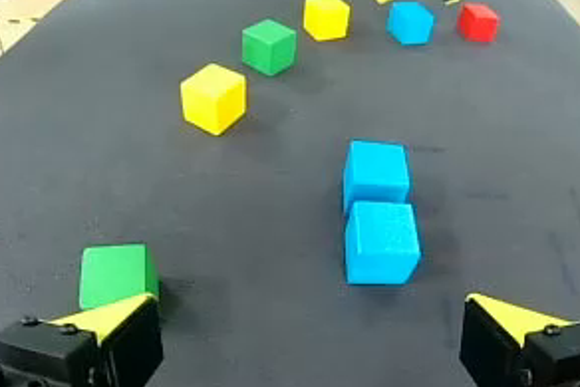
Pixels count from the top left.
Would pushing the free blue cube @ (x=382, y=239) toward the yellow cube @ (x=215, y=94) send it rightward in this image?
no
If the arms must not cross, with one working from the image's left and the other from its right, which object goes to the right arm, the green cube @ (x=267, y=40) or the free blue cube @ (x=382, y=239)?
the free blue cube
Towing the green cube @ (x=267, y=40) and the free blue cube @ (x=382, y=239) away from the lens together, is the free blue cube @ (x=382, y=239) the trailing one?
yes
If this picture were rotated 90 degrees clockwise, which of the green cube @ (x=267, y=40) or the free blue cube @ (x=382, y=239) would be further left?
the free blue cube
